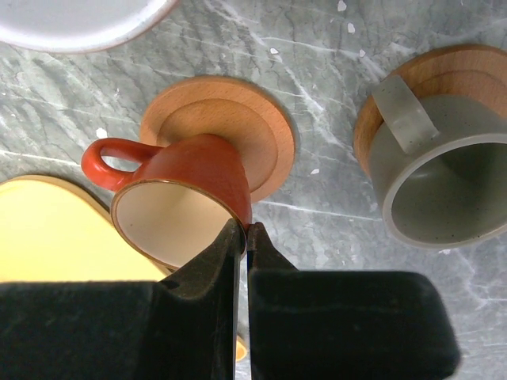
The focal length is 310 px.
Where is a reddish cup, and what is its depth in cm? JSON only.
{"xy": [173, 205], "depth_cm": 16.8}
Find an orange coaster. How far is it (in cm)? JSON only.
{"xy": [230, 108], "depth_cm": 16.4}
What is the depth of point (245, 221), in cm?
13.5
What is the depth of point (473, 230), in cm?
15.0
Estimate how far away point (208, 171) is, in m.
0.133
